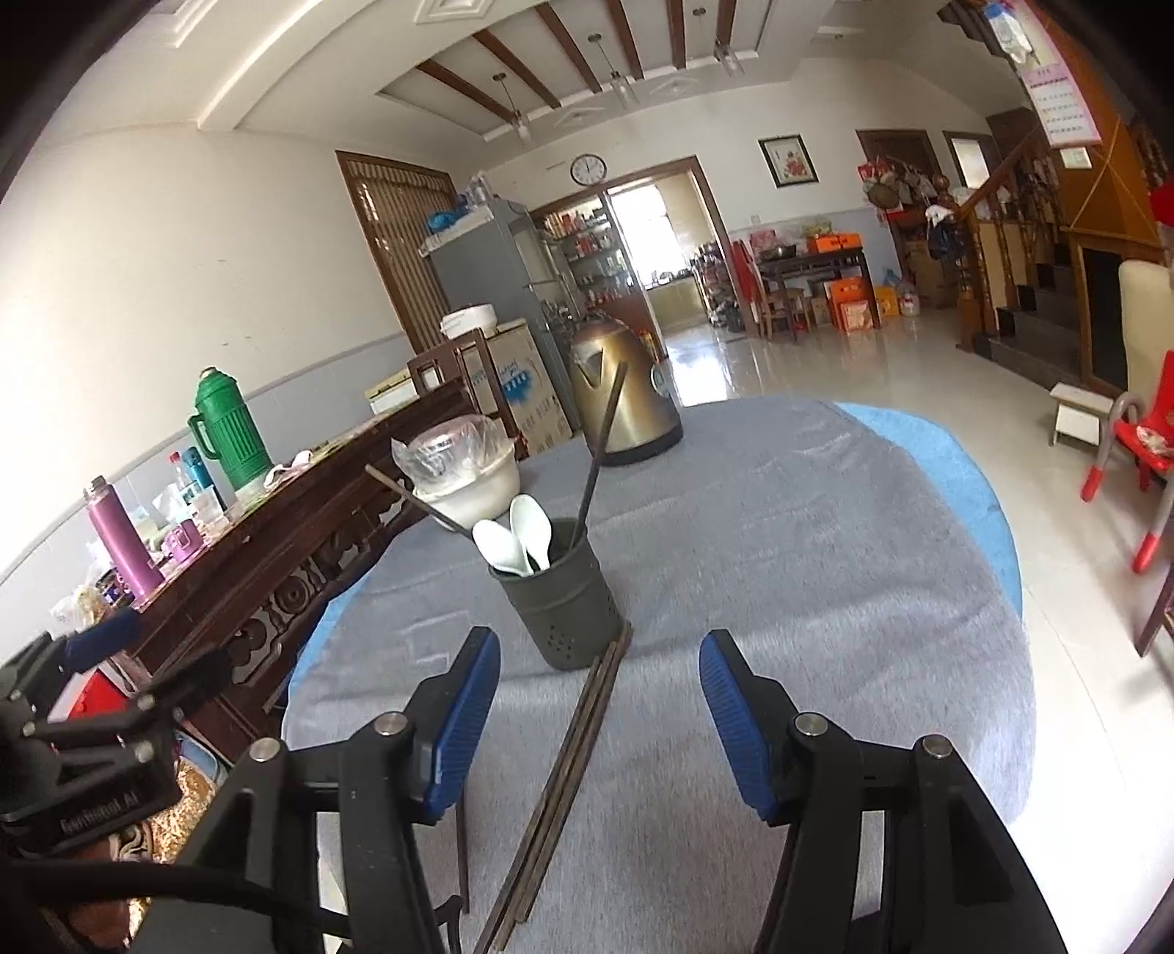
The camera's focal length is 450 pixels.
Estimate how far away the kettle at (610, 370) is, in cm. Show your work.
True size ≈ 22.4 cm
Edges: (591, 320), (645, 459)
Apparent size = √((645 − 591)² + (459 − 320)²) = 149 px
Distance = focal length × true size / apparent size = 450 × 22.4 / 149 = 67.7 cm
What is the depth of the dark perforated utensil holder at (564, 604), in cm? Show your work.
True size ≈ 6.9 cm
Edges: (523, 623), (602, 573)
Apparent size = √((602 − 523)² + (623 − 573)²) = 93 px
Distance = focal length × true size / apparent size = 450 × 6.9 / 93 = 33.4 cm
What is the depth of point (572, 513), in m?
0.59
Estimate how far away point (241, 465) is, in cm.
78.7
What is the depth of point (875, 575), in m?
0.30
